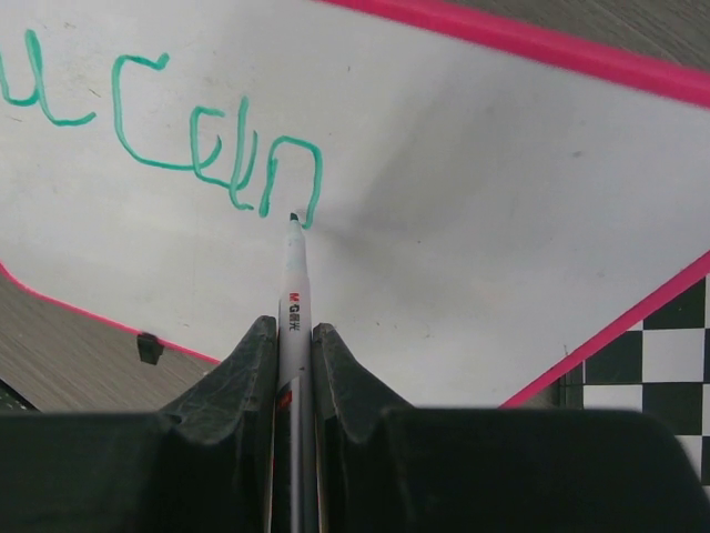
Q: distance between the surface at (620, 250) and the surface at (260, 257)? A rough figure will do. About 14 cm
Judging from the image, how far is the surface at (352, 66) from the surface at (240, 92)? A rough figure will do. About 4 cm
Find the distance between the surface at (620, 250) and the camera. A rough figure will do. About 16 cm
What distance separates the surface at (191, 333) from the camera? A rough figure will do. About 31 cm
